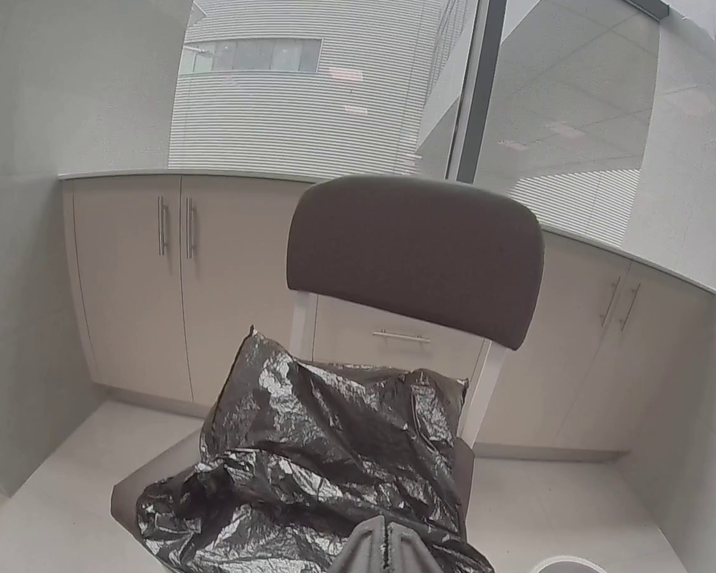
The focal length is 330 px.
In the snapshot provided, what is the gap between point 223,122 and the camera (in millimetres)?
1207

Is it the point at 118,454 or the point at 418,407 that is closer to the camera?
the point at 418,407

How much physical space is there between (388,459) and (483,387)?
21.5 centimetres

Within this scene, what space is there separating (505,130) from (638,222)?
2.367ft

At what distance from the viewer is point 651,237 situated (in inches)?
42.10

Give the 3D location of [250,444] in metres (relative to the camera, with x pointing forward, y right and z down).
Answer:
(0.309, -0.116, 0.162)

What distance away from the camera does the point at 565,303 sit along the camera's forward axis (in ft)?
2.58

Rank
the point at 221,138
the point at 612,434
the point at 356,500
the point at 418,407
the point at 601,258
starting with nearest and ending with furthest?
the point at 356,500, the point at 418,407, the point at 601,258, the point at 612,434, the point at 221,138

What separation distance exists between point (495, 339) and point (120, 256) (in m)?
0.94

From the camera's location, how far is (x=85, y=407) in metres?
0.91

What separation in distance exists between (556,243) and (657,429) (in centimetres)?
84.0

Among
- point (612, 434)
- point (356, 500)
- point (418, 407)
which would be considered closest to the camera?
point (356, 500)

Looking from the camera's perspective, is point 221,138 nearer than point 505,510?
No

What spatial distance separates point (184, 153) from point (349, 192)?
1.10m

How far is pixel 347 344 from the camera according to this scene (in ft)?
2.79

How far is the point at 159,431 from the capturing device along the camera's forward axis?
93.1cm

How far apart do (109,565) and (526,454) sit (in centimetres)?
132.5

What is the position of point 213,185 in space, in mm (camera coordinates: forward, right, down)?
(752, -340, -249)

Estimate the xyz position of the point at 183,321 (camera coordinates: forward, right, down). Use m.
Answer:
(0.849, -0.485, 0.081)

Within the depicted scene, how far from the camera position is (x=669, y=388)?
82.2 cm

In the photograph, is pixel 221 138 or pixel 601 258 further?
pixel 221 138

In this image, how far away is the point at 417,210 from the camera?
1.497ft

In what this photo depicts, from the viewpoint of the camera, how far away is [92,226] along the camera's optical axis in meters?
0.79
